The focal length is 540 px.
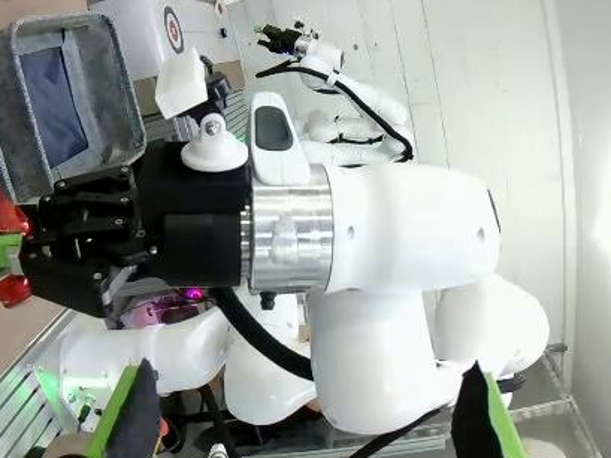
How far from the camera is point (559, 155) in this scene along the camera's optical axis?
3275 millimetres

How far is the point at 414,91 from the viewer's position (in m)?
3.277

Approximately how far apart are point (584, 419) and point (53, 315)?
12.810 feet

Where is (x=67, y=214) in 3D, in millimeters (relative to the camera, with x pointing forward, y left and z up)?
(339, 158, 11)

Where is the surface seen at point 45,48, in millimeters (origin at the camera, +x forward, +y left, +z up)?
(672, 361, 256)

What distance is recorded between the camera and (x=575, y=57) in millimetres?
2873

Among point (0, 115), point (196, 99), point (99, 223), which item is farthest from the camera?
point (0, 115)

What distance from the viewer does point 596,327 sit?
10.413ft

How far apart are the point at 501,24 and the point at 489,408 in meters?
3.442

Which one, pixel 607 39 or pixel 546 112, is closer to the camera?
pixel 607 39

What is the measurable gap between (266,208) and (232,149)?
0.130 feet

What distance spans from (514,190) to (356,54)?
134.6 centimetres

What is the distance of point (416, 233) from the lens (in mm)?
324

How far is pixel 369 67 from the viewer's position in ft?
10.712

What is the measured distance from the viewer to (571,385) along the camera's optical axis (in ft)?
12.304

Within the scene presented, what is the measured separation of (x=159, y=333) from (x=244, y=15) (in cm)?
281.6

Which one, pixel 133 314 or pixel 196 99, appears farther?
pixel 133 314

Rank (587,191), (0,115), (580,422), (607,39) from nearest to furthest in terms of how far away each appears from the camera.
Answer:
(0,115)
(607,39)
(587,191)
(580,422)

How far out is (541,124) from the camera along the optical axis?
10.591ft

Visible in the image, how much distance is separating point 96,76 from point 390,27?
2749mm

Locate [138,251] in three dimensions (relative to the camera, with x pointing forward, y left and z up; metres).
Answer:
(0.309, 0.098, -0.013)

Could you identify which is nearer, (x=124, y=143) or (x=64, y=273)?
(x=64, y=273)

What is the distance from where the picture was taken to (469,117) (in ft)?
10.768
